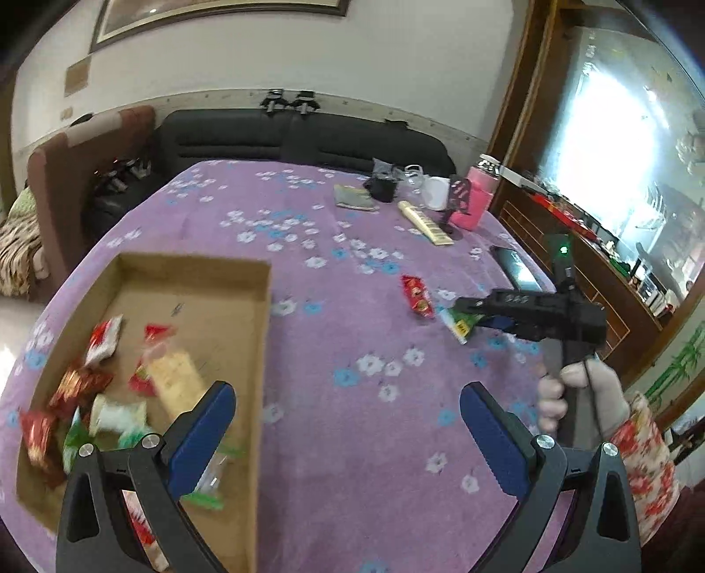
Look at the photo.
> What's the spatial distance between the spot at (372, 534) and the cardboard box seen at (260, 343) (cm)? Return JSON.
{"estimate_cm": 17.7}
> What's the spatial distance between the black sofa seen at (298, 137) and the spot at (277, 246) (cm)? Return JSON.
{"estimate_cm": 119.0}
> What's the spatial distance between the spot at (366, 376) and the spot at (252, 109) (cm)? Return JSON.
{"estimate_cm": 159.7}
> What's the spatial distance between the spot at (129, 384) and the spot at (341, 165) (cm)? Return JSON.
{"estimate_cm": 144.0}
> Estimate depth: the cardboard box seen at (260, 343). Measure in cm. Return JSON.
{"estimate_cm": 21.7}
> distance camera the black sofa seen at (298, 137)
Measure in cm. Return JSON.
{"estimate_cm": 122.9}
